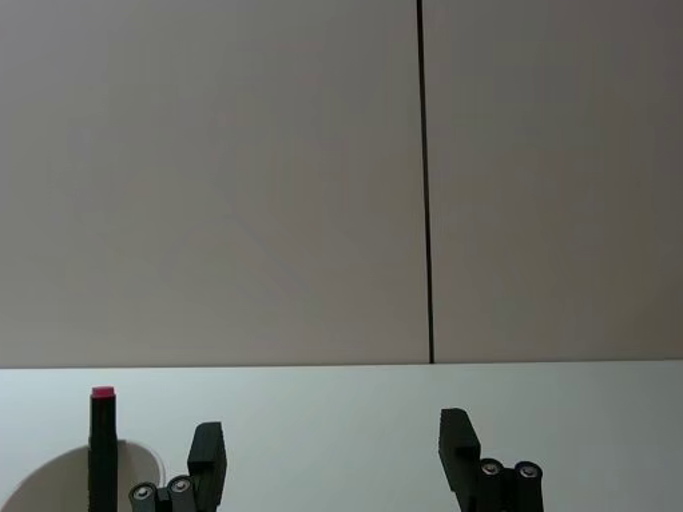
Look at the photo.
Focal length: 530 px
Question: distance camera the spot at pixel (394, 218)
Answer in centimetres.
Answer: 49.0 centimetres.

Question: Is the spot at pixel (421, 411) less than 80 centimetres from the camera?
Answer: Yes.

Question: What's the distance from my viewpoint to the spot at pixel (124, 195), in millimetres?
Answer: 510 millimetres.

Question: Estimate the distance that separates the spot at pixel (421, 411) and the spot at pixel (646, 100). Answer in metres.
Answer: 0.318 metres.

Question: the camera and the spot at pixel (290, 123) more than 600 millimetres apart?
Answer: No.

